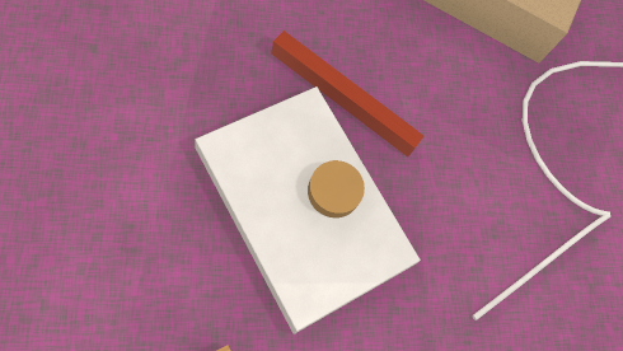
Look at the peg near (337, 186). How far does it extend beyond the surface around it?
approximately 1.2 cm

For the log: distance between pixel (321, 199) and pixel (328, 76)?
approximately 10.2 cm

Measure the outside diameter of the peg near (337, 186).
approximately 3.8 cm

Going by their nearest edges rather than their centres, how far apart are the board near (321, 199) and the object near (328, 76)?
approximately 0.8 cm

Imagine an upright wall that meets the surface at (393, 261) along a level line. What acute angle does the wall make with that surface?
approximately 90 degrees

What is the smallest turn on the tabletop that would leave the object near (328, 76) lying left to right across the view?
approximately 37 degrees

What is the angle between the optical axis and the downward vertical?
approximately 21 degrees

